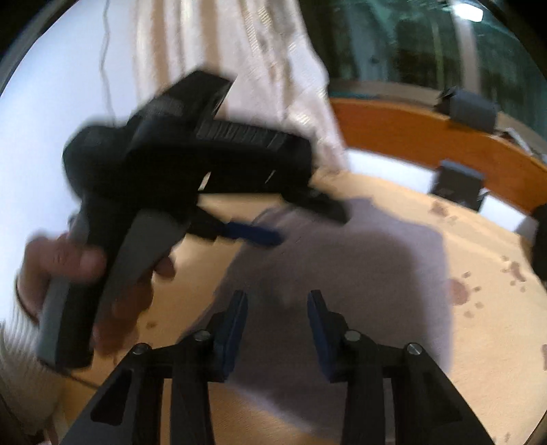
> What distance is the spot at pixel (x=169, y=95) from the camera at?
0.080 m.
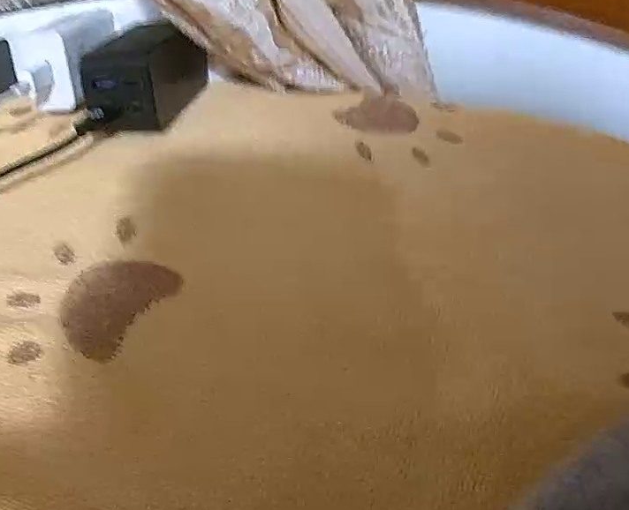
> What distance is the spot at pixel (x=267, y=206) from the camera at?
0.210 m.
